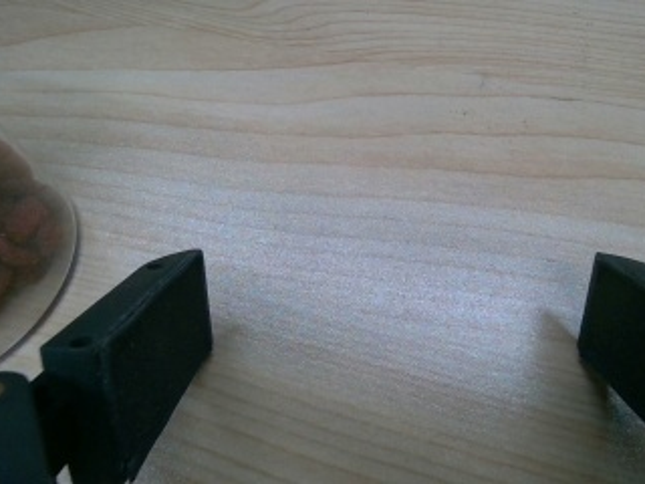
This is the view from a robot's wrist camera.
How far away from the viewer does the surface at (172, 194) sit (millimetres)? No need to be exact. Answer: 123 mm
Please compare the surface at (152, 55) and the surface at (263, 273) and say which is nearer to the camera. Answer: the surface at (263, 273)
Report the point-to-point distance between the surface at (611, 414) and the surface at (263, 273). Report lengths in millimetres. No need to be exact. Answer: 85 mm
Please tell me whether the surface at (611, 414) or the surface at (609, 55) is farther from the camera. Answer: the surface at (609, 55)
